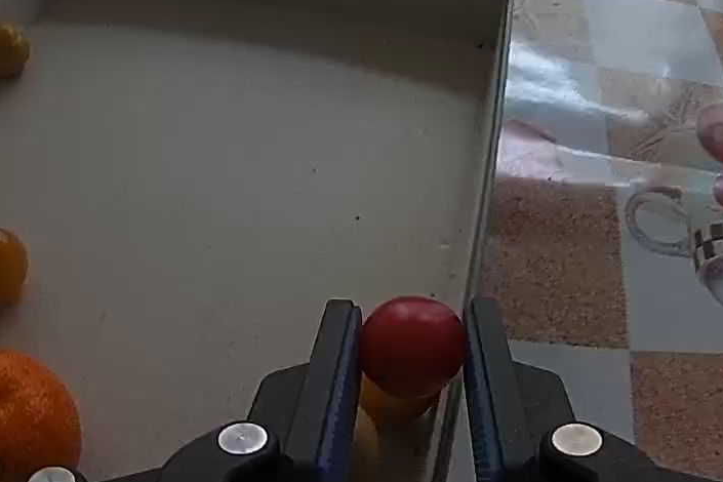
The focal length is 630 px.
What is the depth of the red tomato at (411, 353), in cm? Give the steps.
Real size ≈ 1.9 cm
Edge pixels: (411, 295), (411, 398)
Size in the image = 398 - 295 = 103 px
Distance = focal length × real size / size in the image = 630 × 1.9 / 103 = 11.6 cm
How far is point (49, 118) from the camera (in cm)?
20.8
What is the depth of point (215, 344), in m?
0.163
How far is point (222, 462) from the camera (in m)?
0.073
